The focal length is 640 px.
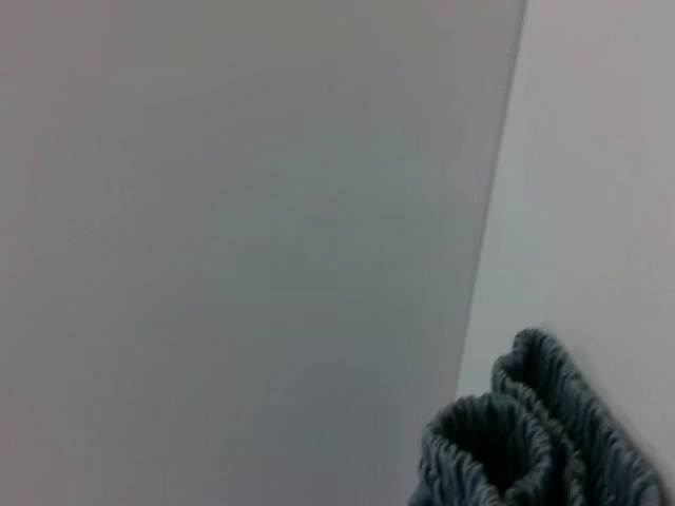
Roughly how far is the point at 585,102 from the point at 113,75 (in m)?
0.25

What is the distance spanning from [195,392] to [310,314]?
9.8cm

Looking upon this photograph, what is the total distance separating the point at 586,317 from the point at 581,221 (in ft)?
0.14

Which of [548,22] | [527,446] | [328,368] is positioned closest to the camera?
[527,446]

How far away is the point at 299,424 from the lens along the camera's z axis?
47.2 centimetres

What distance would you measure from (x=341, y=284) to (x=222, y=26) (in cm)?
17.8

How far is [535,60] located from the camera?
360 mm

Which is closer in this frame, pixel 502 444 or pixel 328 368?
pixel 502 444

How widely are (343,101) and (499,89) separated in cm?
9.8

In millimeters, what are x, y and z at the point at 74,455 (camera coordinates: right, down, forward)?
(-189, 141, 451)

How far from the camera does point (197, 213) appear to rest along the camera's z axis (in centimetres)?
40.1

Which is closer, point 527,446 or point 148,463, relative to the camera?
point 527,446

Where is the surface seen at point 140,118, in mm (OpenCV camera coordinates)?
(-119, -79, 374)

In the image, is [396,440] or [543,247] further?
[396,440]

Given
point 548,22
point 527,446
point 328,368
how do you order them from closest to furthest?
point 527,446 < point 548,22 < point 328,368

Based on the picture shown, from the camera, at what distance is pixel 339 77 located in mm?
384

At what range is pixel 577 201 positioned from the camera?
0.30 m

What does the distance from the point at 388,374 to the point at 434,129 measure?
181 millimetres

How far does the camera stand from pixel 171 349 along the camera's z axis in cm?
43.3

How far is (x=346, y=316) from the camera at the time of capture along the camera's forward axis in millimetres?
445

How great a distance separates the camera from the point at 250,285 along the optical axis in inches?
16.71

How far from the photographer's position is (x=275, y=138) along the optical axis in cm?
39.2

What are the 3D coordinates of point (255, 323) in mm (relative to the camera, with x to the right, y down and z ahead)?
(-61, 47, 435)
